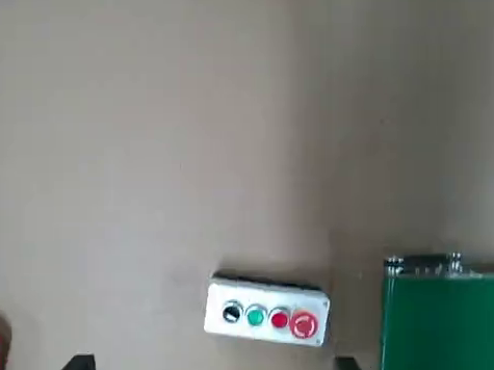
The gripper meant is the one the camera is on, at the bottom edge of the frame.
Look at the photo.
In the left-right direction, how far is the control box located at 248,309 from the fingers? Use millimeters. Reply in plain English. 14 mm to the right, approximately.
The gripper needs to line up with the small red button located at 303,322; what side-to-side move does that take? Use millimeters. Reply in plain English. Roughly 90 mm to the right.
